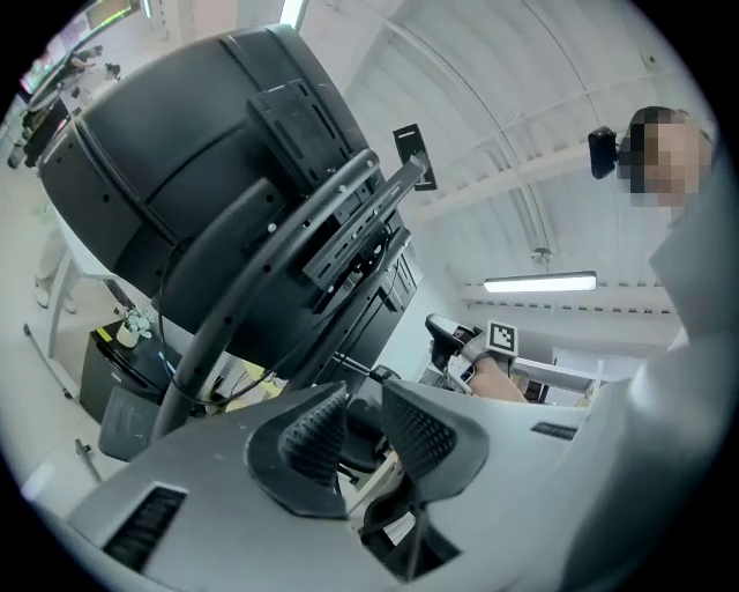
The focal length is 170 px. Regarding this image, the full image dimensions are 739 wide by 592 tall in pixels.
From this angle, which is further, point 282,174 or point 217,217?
point 282,174

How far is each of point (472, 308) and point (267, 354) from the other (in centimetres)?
364.7

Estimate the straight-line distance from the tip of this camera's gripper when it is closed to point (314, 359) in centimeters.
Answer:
28.3

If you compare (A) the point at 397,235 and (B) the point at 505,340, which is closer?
(B) the point at 505,340

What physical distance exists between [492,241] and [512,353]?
84.85 inches

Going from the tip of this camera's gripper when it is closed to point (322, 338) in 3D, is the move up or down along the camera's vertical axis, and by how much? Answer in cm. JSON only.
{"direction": "down", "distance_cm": 4.7}

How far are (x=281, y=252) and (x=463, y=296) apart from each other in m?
3.290

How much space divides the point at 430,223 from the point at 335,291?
217.9 cm

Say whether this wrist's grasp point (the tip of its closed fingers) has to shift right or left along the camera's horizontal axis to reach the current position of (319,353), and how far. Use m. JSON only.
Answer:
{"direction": "left", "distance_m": 0.111}

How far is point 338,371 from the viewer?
56.1 centimetres

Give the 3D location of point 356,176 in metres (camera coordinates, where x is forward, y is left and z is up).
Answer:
(0.302, 0.022, 0.225)

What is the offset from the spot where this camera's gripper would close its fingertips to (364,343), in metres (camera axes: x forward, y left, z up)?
(0.562, 0.021, -0.152)

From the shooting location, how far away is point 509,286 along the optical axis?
1.650m

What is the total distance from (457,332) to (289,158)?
0.464 meters

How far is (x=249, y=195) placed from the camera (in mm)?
265

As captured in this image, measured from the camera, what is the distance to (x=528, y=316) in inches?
85.26

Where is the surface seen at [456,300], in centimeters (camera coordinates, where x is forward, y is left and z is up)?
(295.1, -161.3, -14.5)

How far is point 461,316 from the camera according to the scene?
121.53 inches

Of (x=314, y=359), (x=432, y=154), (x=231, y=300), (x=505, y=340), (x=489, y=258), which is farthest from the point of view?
(x=489, y=258)

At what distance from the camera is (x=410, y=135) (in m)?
0.489

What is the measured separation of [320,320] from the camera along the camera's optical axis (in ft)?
1.468

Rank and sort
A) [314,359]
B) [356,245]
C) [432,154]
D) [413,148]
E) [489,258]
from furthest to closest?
[489,258] > [432,154] > [413,148] > [356,245] > [314,359]

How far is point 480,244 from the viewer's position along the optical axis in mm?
1995

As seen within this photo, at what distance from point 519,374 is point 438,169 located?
2.540 m

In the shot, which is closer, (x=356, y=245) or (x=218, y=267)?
(x=218, y=267)

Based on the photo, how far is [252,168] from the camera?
0.263m

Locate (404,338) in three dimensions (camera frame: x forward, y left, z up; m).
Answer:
(2.200, -0.484, -0.602)
